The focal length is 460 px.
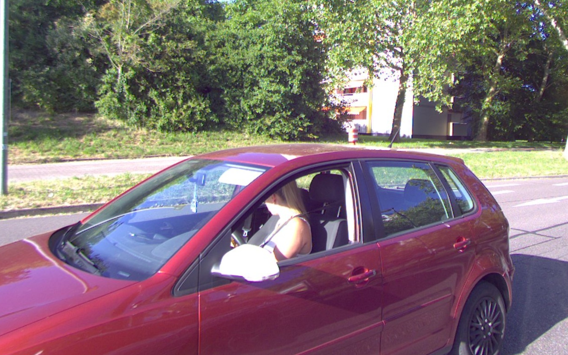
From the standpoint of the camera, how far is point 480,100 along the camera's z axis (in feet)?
129

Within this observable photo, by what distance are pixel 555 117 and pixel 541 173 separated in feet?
79.7

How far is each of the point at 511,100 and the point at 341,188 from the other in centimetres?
3852

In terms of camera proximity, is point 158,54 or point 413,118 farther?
point 413,118

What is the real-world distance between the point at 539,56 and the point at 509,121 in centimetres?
676

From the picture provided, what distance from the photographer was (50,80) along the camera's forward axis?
19113 millimetres

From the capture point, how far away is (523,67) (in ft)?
127

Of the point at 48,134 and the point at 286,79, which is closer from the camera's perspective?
the point at 48,134

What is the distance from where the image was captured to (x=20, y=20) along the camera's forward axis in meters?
20.9

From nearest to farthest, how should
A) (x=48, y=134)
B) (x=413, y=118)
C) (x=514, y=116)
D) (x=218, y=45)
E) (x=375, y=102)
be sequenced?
(x=48, y=134), (x=218, y=45), (x=514, y=116), (x=413, y=118), (x=375, y=102)

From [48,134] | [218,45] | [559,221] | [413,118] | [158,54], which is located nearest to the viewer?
[559,221]

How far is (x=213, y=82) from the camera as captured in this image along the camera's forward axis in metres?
21.9

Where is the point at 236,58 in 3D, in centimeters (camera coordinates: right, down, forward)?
(-230, -552, 2201)

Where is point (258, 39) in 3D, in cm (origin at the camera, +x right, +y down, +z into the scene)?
(-123, -651, 2222)

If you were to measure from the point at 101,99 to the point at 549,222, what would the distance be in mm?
17099

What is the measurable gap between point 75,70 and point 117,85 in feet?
6.36

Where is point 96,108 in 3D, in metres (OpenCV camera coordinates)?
(-7.98, -2.86, 20.01)

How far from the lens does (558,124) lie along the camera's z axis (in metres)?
38.0

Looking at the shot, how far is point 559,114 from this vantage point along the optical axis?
37362mm

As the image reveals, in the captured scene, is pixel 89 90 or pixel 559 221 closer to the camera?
pixel 559 221

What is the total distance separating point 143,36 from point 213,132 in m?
5.16

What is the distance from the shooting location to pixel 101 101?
18858 mm

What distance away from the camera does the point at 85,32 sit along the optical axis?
20.1m
